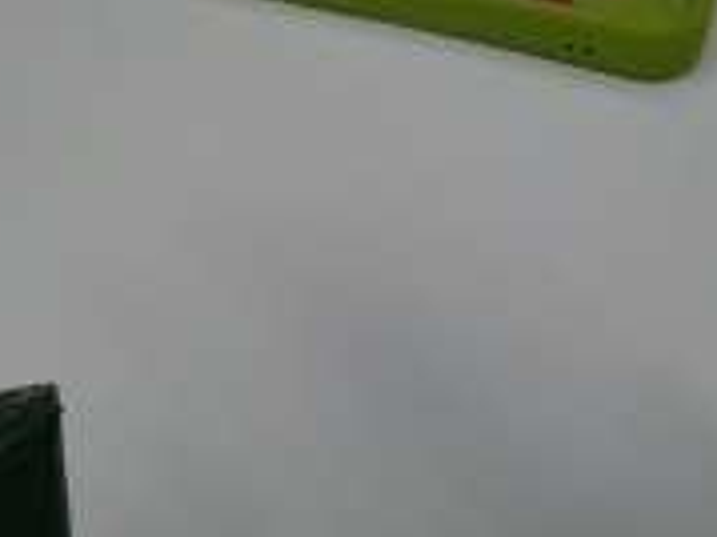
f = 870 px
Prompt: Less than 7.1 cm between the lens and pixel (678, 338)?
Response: no

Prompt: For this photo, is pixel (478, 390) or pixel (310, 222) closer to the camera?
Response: Pixel (478, 390) is closest.

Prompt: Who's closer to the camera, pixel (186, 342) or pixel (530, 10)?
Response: It's pixel (186, 342).

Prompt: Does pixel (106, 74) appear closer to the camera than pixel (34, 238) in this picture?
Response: no

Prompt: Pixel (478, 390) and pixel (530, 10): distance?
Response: 10.3 cm or so.

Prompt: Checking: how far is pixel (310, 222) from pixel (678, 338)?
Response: roughly 7.8 cm

